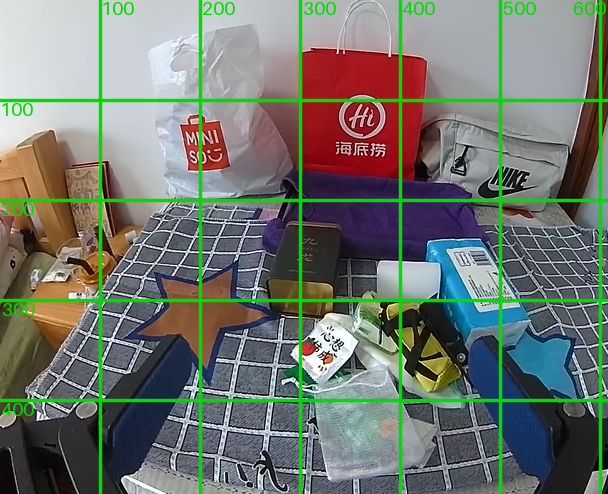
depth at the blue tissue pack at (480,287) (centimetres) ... 35.8
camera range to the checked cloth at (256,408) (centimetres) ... 30.8
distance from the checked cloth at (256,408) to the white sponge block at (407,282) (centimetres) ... 22.9
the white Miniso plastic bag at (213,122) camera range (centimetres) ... 50.8
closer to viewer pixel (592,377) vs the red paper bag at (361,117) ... pixel (592,377)
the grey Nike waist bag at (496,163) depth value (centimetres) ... 56.6
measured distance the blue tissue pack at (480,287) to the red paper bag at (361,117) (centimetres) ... 37.2
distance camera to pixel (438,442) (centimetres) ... 26.9
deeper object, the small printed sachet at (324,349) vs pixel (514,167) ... pixel (514,167)
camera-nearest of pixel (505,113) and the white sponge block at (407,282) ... white sponge block at (407,282)
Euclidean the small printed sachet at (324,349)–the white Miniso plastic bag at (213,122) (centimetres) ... 39.4
